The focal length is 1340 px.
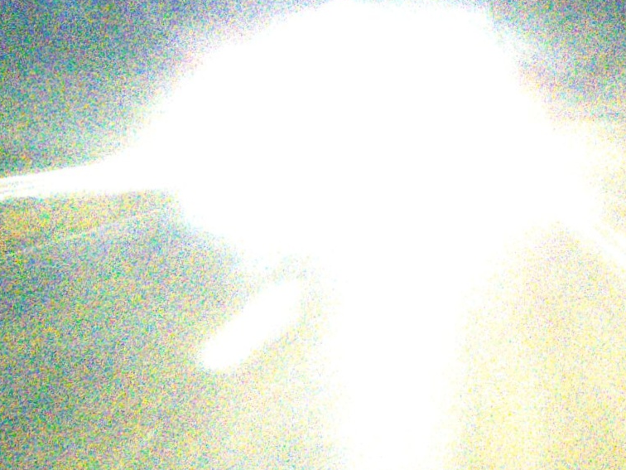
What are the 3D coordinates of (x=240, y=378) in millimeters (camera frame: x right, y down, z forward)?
(-432, 830, 8414)

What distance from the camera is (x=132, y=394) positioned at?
305 inches

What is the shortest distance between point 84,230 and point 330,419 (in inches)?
525

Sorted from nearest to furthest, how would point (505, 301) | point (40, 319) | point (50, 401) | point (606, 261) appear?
point (50, 401), point (40, 319), point (505, 301), point (606, 261)

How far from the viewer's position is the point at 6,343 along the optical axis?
9.53 m

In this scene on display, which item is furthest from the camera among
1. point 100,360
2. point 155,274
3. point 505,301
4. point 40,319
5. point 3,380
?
point 155,274

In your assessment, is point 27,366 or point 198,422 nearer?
point 198,422

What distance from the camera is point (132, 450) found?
21.3ft

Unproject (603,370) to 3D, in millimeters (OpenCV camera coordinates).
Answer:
(1797, 808, 8250)

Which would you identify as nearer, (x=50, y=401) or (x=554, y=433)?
(x=554, y=433)

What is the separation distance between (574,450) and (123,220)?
624 inches

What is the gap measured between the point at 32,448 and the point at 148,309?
14.0ft

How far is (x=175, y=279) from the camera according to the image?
13.4 metres

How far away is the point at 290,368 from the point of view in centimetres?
846

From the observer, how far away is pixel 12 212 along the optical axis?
18.2m

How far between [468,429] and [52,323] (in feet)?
15.0

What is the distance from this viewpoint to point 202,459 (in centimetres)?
649

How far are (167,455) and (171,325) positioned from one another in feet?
12.1

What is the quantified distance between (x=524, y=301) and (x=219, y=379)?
4.01 m

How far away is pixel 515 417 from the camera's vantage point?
23.3 feet

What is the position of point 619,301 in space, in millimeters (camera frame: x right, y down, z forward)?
(2684, 566, 11610)

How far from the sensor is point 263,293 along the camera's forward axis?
11.0 m

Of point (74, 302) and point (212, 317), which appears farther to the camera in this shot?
point (74, 302)
